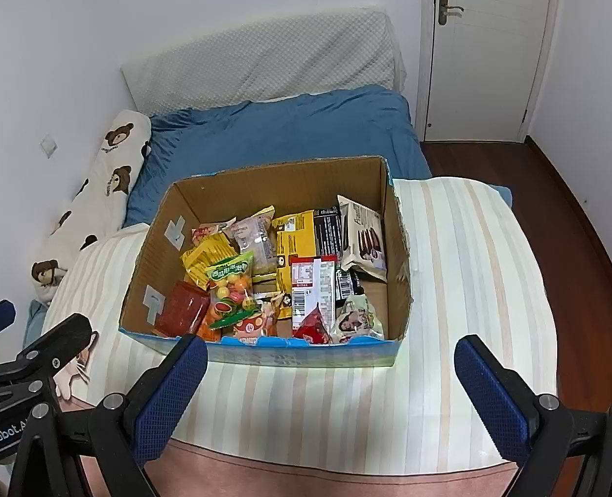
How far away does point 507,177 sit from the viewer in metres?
1.667

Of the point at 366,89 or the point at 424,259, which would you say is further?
the point at 366,89

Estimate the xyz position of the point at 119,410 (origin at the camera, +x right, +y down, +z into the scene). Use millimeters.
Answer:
(-56, 46, 66)

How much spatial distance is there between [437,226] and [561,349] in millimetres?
1259

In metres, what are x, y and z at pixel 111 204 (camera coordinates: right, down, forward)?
(-0.914, -0.205, 1.194)

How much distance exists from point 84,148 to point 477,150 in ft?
8.345

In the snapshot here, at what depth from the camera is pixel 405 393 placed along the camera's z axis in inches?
13.82

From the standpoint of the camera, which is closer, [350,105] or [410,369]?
[410,369]

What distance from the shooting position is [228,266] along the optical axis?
43.0cm

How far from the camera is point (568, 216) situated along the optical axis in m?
1.404

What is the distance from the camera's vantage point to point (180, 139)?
1557mm

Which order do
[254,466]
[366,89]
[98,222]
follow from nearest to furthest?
[254,466] < [98,222] < [366,89]

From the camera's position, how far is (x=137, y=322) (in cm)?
39.3

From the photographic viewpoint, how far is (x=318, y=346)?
0.976ft

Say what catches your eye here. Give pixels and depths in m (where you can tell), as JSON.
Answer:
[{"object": "open cardboard box", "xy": [398, 236], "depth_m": 0.366}, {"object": "green candy bag", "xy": [230, 285], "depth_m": 0.420}, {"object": "closed white door", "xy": [483, 26]}, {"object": "small red packet", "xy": [314, 324], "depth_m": 0.395}]

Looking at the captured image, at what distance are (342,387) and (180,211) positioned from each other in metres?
0.407

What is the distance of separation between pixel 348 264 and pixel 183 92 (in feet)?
5.807

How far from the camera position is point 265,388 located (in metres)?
0.390
